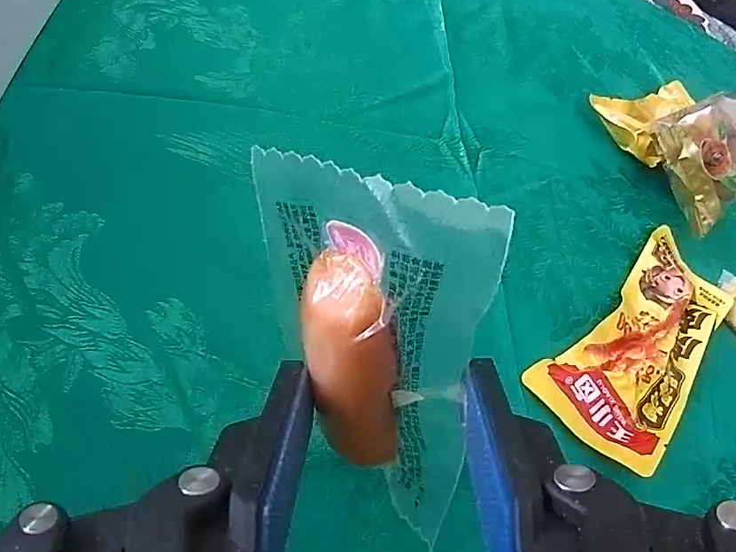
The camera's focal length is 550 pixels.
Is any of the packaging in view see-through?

Yes, some of the packaging is see-through.

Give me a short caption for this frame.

A gripper reaches around a clear snack packet, with other packaged snacks to the right.

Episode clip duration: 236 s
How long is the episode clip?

236 s

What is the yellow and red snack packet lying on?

It is lying on a green patterned cloth.

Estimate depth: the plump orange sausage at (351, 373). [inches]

By my estimate, the plump orange sausage at (351, 373) is 4.1 inches from the camera.

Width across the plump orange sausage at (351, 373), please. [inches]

The width across the plump orange sausage at (351, 373) works out to 0.7 inches.

